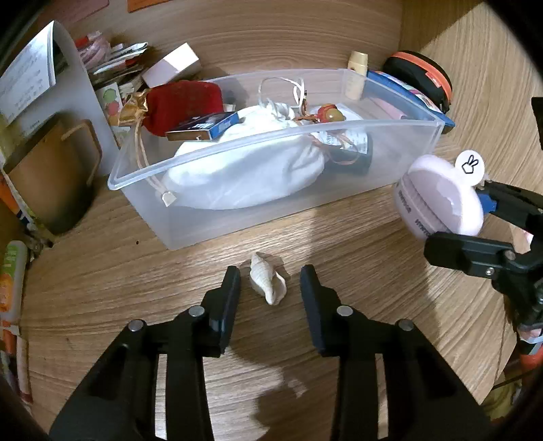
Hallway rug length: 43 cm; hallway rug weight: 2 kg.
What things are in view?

Clear plastic bin, white bag, dark red item, small shell-like object, brown mug, black grippers, wooden table

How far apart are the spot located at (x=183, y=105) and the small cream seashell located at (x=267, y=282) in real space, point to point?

14.0 centimeters

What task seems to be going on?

The gripper seems to be reaching for a small shell-like object on the table, perhaps to put it in the bin.

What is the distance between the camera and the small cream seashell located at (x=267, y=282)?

11.2 centimeters

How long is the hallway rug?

The hallway rug is 43 cm long.

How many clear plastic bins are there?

One clear bin

